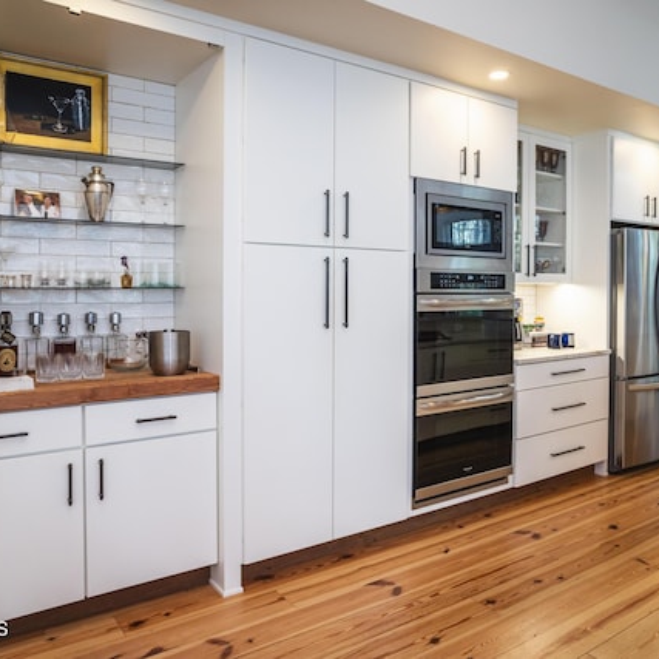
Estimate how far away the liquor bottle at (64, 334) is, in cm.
270.3
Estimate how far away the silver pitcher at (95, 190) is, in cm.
272.9
